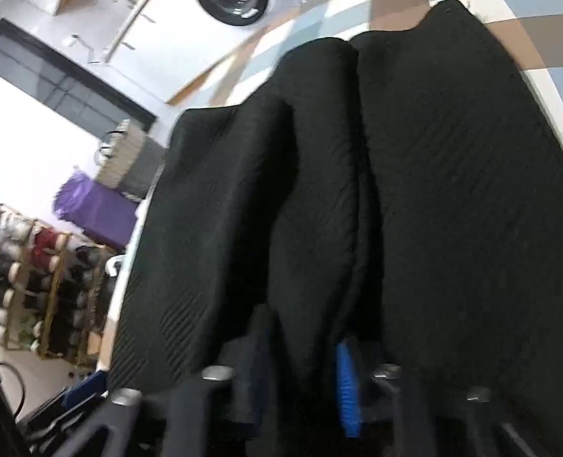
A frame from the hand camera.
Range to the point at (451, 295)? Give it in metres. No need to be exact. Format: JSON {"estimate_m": 0.11}
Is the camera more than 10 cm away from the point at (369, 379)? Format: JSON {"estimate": false}
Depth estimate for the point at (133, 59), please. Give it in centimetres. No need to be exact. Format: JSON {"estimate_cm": 239}
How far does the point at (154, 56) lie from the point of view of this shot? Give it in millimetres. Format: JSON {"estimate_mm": 2315}
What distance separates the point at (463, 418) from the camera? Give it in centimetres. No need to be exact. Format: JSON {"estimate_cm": 6}
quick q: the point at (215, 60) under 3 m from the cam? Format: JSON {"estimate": true}
